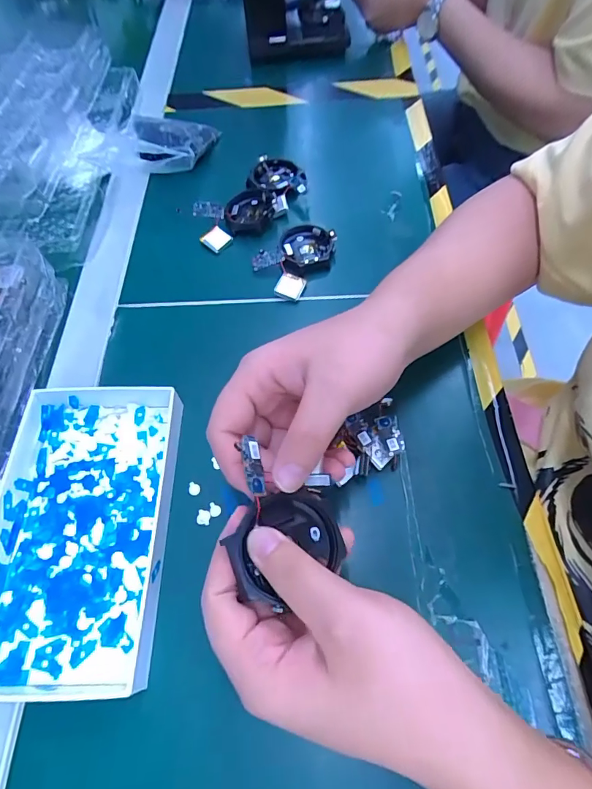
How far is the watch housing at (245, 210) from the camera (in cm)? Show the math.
Edge pixels: (223, 212), (274, 212)
Physical span: about 4.7 cm
Span in the image = 274 - 223 = 51 px
Focal length: about 420 px
Distance = focal length * physical span / span in the image = 420 * 4.7 / 51 = 38.7 cm
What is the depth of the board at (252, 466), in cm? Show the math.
Edge pixels: (244, 435), (262, 496)
Physical span: about 2.9 cm
Span in the image = sqrt((262 - 244)^2 + (496 - 435)^2) = 64 px
Distance = focal length * physical span / span in the image = 420 * 2.9 / 64 = 19.0 cm
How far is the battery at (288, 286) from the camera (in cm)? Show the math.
Edge pixels: (277, 282), (303, 292)
Physical span: about 2.3 cm
Span in the image = sqrt((303 - 277)^2 + (292 - 282)^2) = 28 px
Distance = focal length * physical span / span in the image = 420 * 2.3 / 28 = 34.5 cm
